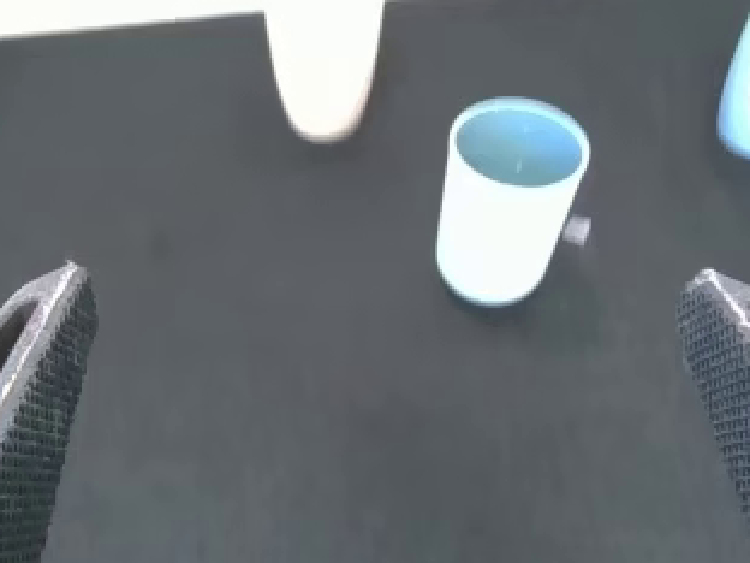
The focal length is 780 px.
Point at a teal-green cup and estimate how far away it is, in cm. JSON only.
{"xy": [506, 198], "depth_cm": 38.5}
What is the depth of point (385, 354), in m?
0.444
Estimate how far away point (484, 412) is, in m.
0.419
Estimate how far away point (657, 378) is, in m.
0.429
